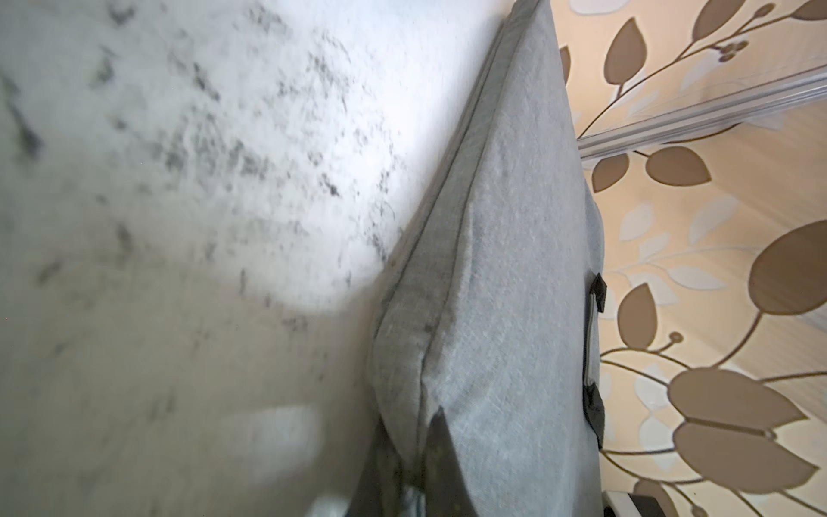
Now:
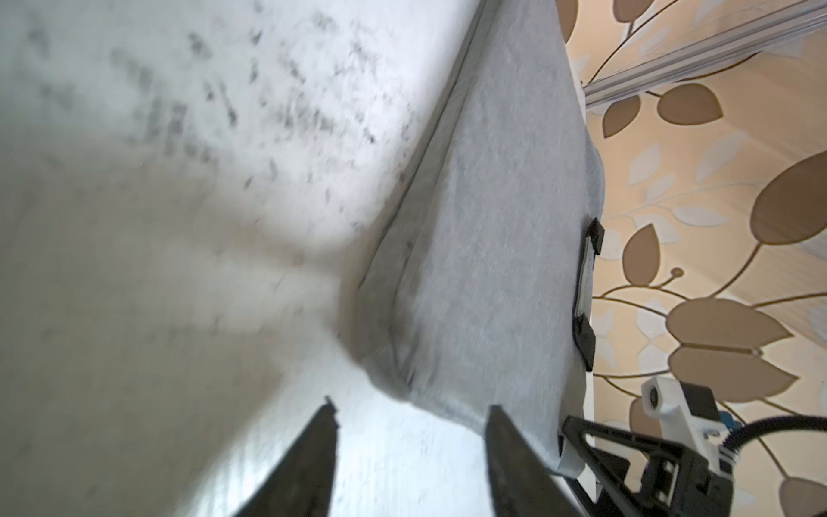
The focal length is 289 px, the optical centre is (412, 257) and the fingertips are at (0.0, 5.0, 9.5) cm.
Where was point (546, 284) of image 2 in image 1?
[567, 358]
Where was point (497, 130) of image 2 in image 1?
[518, 185]
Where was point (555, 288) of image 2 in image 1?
[574, 359]
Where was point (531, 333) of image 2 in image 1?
[553, 425]
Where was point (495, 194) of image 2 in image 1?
[516, 261]
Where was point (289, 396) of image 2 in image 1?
out of view
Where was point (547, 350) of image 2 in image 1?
[569, 442]
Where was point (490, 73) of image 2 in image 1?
[509, 121]
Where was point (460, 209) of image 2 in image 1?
[477, 286]
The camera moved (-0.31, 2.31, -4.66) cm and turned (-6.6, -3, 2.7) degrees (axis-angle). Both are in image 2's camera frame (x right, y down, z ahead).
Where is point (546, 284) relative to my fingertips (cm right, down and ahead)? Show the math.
Match in image 1: (567, 358)
Lens distortion: small, but non-square pixels can throw off triangulation
Depth ≈ 24.0 cm
Right of the camera ≈ 11.2 cm
Down from the camera ≈ 2.1 cm
Offset = (right, down, depth) - fingertips = (11.2, 2.1, 24.0) - (0.0, 5.0, 9.5) = (11.2, -2.9, 14.5) cm
Would closing now pinch that exact spot? no
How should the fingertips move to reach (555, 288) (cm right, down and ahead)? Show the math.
Match in image 1: (574, 359)
Lens distortion: small, but non-square pixels can throw off triangulation
Depth ≈ 26.2 cm
Right of the camera ≈ 13.1 cm
Down from the camera ≈ 2.6 cm
Offset = (right, down, depth) - fingertips = (13.1, 2.6, 26.2) - (0.0, 5.0, 9.5) = (13.1, -2.4, 16.7) cm
Would closing now pinch that exact spot? no
